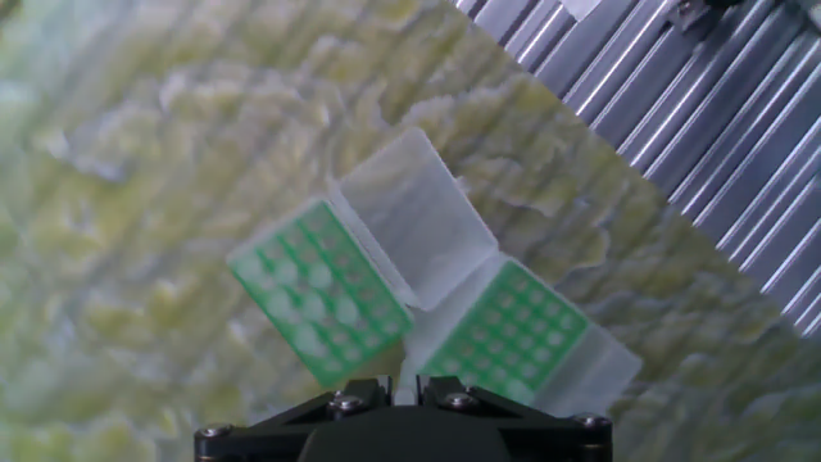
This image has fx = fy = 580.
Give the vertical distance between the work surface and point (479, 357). Its height is 0.132 metres.
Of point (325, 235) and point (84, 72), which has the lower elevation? It's point (84, 72).
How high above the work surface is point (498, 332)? It's 0.133 metres up.
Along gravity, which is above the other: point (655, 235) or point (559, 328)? It's point (559, 328).
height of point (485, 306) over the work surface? It's 0.130 metres up.
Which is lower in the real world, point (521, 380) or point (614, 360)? It's point (614, 360).
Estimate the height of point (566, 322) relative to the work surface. Its height is 0.134 metres.
